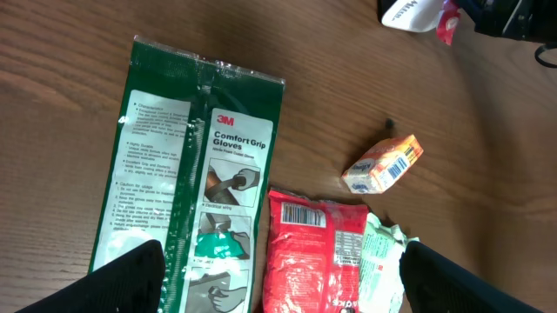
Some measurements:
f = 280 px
- If the green glove pack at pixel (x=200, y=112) stays put and the red stick packet at pixel (x=310, y=286) is nudged so they touch, which way is the red stick packet at pixel (x=310, y=286) nudged, left or right, as the camera sees it?
- Left.
- If the arm swaps the places of the green glove pack and the red stick packet at pixel (x=310, y=286), which way does the red stick packet at pixel (x=310, y=286) travel in the image, left or right?
- Left.
